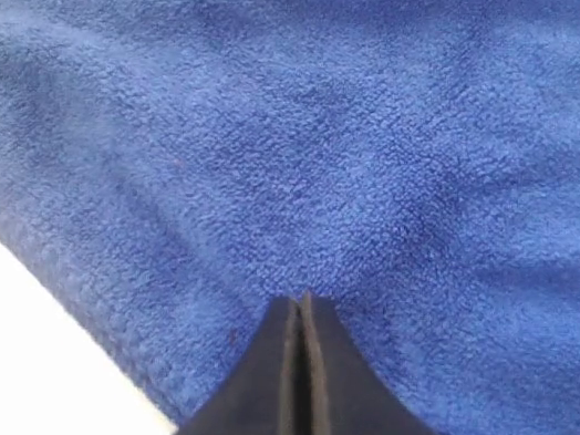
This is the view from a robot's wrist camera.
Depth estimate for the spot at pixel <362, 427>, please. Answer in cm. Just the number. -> 7.2
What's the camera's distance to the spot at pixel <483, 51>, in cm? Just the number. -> 15.6
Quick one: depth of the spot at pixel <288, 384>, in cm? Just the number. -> 8.4
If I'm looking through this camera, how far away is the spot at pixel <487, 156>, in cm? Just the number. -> 14.3
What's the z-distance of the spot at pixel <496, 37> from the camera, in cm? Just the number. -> 15.7
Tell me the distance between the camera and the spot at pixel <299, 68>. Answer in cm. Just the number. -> 15.0
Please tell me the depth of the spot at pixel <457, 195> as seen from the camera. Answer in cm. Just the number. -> 14.0
